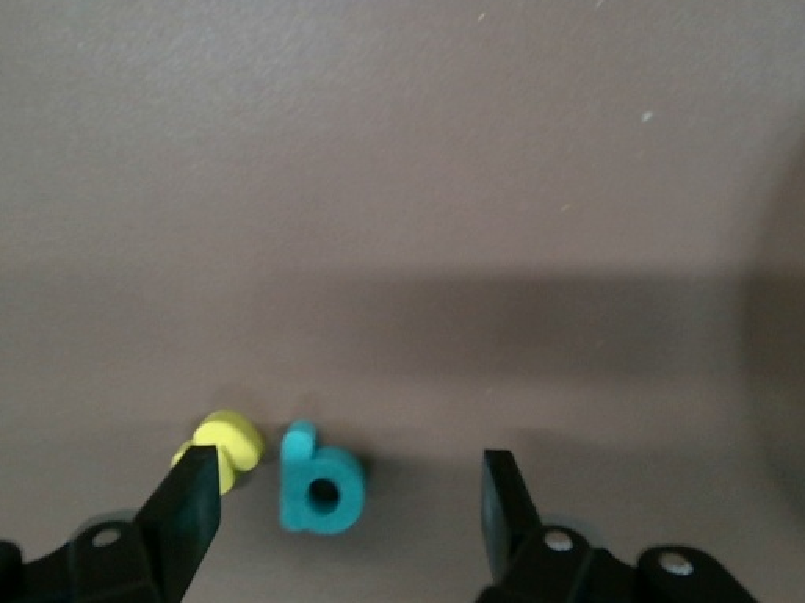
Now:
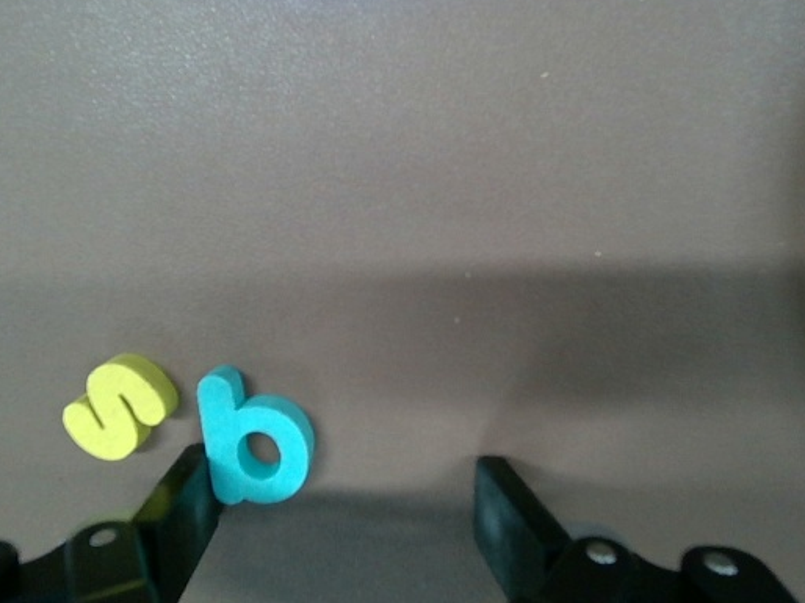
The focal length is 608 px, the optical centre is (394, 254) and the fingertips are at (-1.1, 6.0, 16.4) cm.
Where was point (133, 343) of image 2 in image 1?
[229, 404]
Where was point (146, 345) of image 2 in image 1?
[240, 407]
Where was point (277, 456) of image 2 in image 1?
[337, 495]
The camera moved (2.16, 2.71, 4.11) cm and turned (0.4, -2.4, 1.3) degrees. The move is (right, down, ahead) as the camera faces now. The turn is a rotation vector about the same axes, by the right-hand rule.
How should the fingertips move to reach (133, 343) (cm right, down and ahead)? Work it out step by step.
Match in image 1: (229, 404)
Lens distortion: small
Without the rotation = (229, 404) rotated by (-0.4, 2.4, -1.3) degrees = (259, 410)
Parallax in x = 259 - 133 = 126 px
Pixels from centre = 259 - 394 = -135 px
Depth = (focal length * move right - pixels from centre * move ahead) / parallax = (608 * 2.16 - (-135) * 4.11) / 126 = (1313.28 - (-554.85)) / 126 = 1868.13 / 126 = 14.8 cm
Right of the camera = (x - centre x) * depth / focal length = (133 - 394) * 14.8 / 608 = -6.4 cm
Down from the camera = (y - centre y) * depth / focal length = (343 - 254) * 14.8 / 608 = 2.2 cm
Offset = (right, down, depth) - fingertips = (-6.4, 2.2, 14.8) - (-1.1, 6.0, 16.4) = (-5.3, -3.8, -1.6) cm
Between the fingers? no
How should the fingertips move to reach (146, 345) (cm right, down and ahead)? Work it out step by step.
Match in image 1: (240, 407)
Lens distortion: small
Without the rotation = (240, 407) rotated by (-0.4, 2.4, -1.3) degrees = (270, 413)
Parallax in x = 270 - 146 = 124 px
Pixels from centre = 270 - 394 = -124 px
Depth = (focal length * move right - pixels from centre * move ahead) / parallax = (608 * 2.16 - (-124) * 4.11) / 124 = (1313.28 - (-509.64)) / 124 = 1822.92 / 124 = 14.7 cm
Right of the camera = (x - centre x) * depth / focal length = (146 - 394) * 14.7 / 608 = -6.0 cm
Down from the camera = (y - centre y) * depth / focal length = (345 - 254) * 14.7 / 608 = 2.2 cm
Offset = (right, down, depth) - fingertips = (-6.0, 2.2, 14.7) - (-1.1, 6.0, 16.4) = (-4.9, -3.8, -1.7) cm
Between the fingers? no
